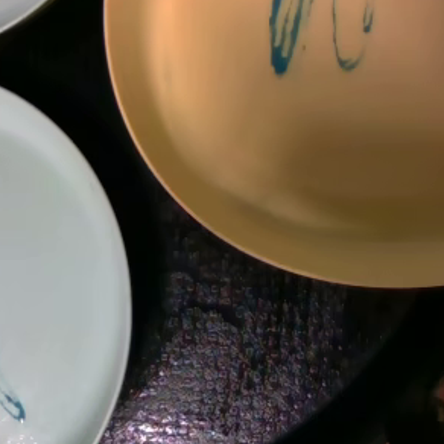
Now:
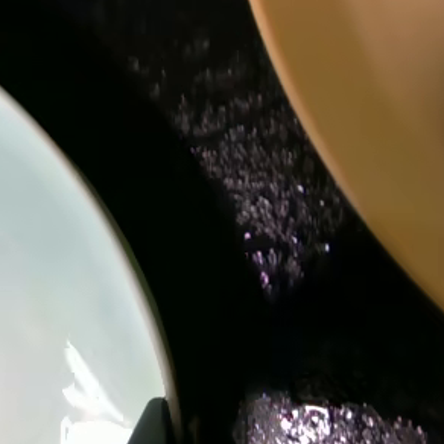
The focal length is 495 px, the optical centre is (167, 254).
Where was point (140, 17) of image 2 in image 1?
[78, 132]
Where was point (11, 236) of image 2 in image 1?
[5, 241]
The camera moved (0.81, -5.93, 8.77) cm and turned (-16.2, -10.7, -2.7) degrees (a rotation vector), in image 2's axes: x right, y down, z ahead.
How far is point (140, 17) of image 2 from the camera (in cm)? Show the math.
Match in image 1: (78, 132)
Lens distortion: small
Corrected for the turn = (78, 132) rotated by (16.2, 10.7, 2.7) degrees = (177, -32)
Parallax in y = -32 - 17 = -49 px
Pixels from centre = -32 - 254 = -286 px
Depth = (focal length · move down - pixels from centre · move ahead) / parallax = (495 · (-5.93) - (-286) · 8.77) / (-49) = (-2935.35 - (-2508.22)) / (-49) = -427.13 / (-49) = 8.7 cm
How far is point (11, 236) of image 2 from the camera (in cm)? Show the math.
Match in image 1: (5, 241)
Lens distortion: small
Corrected for the turn = (5, 241) rotated by (16.2, 10.7, 2.7) degrees = (102, 94)
Parallax in y = 94 - 236 = -142 px
Pixels from centre = 94 - 254 = -160 px
Depth = (focal length · move down - pixels from centre · move ahead) / parallax = (495 · (-5.93) - (-160) · 8.77) / (-142) = (-2935.35 - (-1403.2)) / (-142) = -1532.15 / (-142) = 10.8 cm
